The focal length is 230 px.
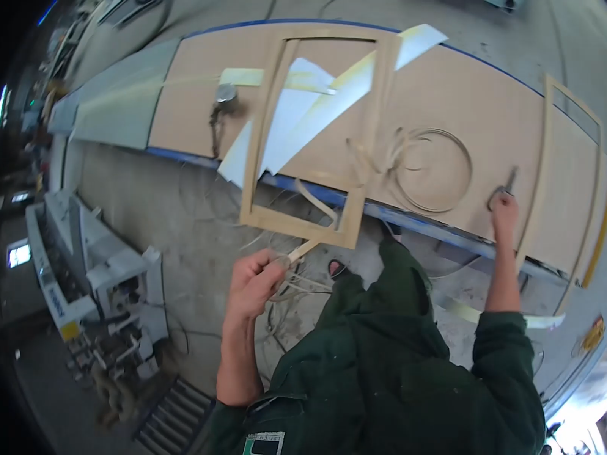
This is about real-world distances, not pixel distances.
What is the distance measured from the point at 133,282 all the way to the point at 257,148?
6.374 feet

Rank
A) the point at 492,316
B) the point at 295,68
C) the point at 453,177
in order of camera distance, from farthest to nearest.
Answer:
the point at 295,68 → the point at 453,177 → the point at 492,316

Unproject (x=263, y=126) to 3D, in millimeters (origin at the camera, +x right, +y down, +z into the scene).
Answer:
(-146, -349, 745)

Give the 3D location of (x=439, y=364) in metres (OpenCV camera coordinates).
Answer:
(0.178, 0.186, 0.234)

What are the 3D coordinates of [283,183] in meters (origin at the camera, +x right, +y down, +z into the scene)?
(-0.069, -0.152, 0.793)

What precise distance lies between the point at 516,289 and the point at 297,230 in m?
0.647

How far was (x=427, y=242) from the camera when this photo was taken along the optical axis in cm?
119.5

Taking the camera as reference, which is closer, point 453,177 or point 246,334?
point 246,334

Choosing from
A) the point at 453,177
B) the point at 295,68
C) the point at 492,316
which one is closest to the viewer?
the point at 492,316

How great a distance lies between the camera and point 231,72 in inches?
28.51

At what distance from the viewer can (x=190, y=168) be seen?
1517 mm

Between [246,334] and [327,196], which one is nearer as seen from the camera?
[246,334]

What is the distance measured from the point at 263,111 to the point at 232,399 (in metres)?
0.818

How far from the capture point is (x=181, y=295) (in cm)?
191.9

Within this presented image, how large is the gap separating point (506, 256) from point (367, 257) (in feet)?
3.304

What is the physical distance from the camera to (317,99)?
2.229ft

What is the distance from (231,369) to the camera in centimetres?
32.8

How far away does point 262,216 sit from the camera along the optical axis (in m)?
0.805

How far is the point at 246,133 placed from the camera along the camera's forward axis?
30.11 inches

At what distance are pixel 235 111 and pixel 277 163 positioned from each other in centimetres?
28.4

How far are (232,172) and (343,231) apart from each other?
45.1 centimetres

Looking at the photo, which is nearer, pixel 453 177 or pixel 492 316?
pixel 492 316

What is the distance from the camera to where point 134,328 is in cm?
157.2
